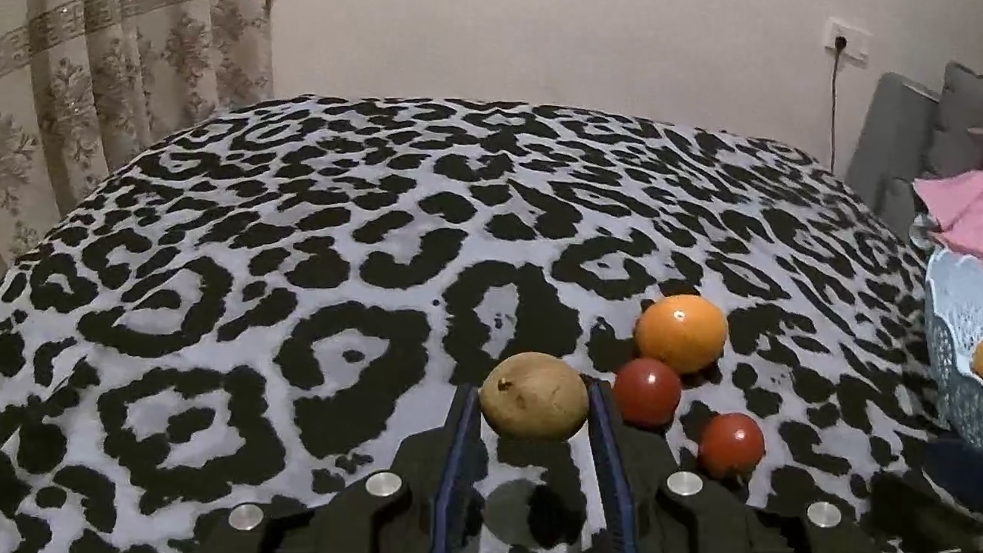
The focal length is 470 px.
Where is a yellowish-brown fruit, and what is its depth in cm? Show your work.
Location: (533, 395)
Opposite edges: (478, 393), (587, 398)
Span in the image = sqrt((587 - 478)^2 + (398 - 393)^2) = 109 px
Actual span ≈ 2.8 cm
Distance = focal length * actual span / span in the image = 470 * 2.8 / 109 = 12.1 cm
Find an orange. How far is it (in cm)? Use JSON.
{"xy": [681, 332], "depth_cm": 19.8}
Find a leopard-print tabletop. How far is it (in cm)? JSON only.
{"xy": [251, 262], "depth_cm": 22.3}
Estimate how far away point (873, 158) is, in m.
1.110
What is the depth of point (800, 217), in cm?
36.2
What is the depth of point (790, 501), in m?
0.162
